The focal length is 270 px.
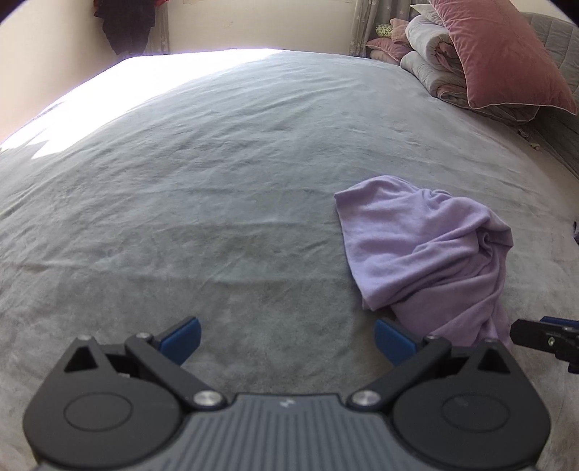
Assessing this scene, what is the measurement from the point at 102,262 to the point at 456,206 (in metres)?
0.32

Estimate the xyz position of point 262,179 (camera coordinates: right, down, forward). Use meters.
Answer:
(-0.028, -0.085, 0.294)

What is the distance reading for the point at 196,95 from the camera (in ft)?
1.66

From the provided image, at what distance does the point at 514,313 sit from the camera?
0.19m

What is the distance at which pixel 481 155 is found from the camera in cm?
41.6

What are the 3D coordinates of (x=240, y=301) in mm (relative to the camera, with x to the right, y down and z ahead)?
(-34, 34, 194)

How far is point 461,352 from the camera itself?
0.260ft

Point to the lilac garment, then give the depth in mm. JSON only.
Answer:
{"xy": [427, 249], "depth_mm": 173}

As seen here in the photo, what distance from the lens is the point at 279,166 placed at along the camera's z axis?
31.3cm

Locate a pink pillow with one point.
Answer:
(499,54)

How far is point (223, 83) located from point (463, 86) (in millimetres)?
778

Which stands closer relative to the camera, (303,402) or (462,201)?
(303,402)

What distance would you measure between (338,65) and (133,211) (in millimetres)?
976

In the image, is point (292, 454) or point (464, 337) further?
point (464, 337)

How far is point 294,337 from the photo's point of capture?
0.18 meters

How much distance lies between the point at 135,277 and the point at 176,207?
0.09 meters

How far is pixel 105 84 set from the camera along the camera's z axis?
704 millimetres

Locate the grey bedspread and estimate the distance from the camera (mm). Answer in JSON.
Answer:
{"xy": [216, 188], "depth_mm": 279}

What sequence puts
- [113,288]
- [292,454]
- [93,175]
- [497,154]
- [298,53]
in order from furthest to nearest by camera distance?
[298,53]
[497,154]
[93,175]
[113,288]
[292,454]

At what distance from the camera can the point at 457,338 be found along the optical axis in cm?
14.9
